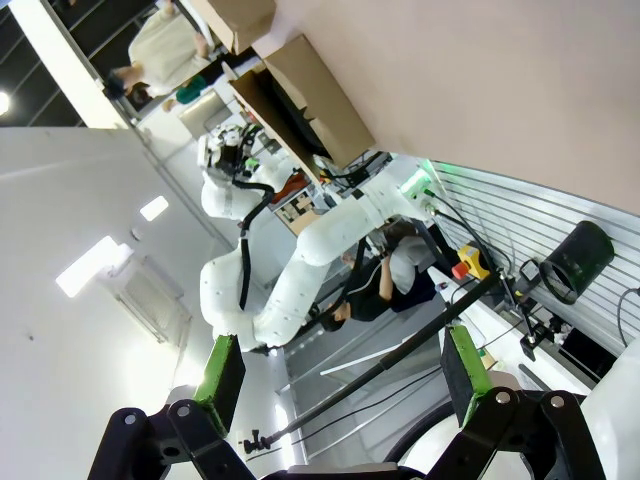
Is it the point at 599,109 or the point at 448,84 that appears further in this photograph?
the point at 448,84

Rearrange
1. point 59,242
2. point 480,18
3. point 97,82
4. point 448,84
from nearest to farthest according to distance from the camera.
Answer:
point 480,18, point 448,84, point 59,242, point 97,82

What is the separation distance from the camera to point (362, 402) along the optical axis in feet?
12.608

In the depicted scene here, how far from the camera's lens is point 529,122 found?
24.5 cm

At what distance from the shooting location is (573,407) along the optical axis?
7.8 cm

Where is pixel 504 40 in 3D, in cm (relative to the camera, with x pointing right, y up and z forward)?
(13.0, 14.5, 20.3)

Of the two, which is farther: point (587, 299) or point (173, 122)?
point (173, 122)

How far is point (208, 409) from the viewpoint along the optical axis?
105 millimetres

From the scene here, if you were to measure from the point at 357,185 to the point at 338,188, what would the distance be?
149 mm

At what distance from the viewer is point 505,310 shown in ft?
2.742

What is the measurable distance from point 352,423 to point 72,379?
297.7 cm

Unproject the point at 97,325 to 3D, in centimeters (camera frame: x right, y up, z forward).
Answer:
(-160.8, -56.7, 225.8)

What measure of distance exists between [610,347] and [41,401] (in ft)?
7.617

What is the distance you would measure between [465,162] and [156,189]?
5.482m

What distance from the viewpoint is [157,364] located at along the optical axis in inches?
102.78

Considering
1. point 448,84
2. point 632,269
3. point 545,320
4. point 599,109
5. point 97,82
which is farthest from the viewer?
point 97,82

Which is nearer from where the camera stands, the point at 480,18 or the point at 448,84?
the point at 480,18

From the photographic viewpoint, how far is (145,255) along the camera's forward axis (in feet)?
11.680

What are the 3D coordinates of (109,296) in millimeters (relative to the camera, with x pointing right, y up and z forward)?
(-1704, -399, 2602)

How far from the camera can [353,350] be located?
14.362 ft

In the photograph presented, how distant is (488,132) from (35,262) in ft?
8.941

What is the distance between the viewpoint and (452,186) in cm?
84.1

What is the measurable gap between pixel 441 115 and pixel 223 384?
363mm
